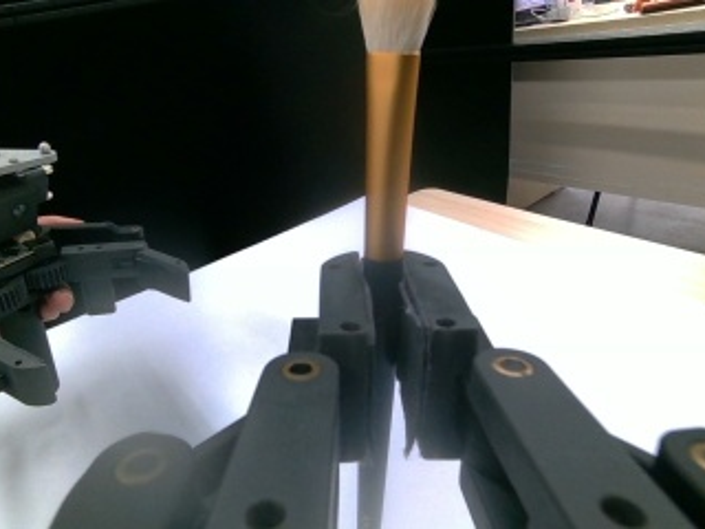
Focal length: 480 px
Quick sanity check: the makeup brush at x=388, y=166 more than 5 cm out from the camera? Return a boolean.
True

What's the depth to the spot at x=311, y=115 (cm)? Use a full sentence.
The estimated depth of the spot at x=311, y=115 from the camera is 137.8 cm.

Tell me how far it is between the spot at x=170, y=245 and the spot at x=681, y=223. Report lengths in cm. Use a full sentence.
The spot at x=170, y=245 and the spot at x=681, y=223 are 171.6 cm apart.

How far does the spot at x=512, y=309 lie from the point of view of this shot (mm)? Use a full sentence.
The depth of the spot at x=512, y=309 is 365 mm.

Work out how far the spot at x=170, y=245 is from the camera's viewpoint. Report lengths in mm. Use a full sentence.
The spot at x=170, y=245 appears at a camera distance of 1227 mm.

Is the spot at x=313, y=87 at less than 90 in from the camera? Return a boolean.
True

